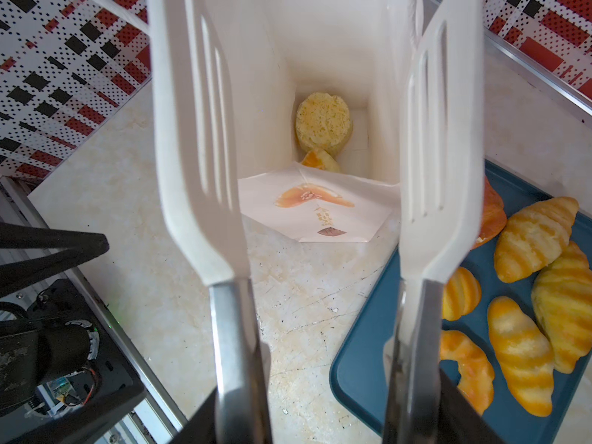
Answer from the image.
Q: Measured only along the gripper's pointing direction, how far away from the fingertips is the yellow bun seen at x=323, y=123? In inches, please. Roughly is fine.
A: 11 in.
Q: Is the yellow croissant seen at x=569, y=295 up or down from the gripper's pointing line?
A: Down.
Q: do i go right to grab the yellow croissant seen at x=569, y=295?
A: yes
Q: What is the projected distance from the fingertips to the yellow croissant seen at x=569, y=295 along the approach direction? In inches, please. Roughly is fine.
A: Approximately 6 in.
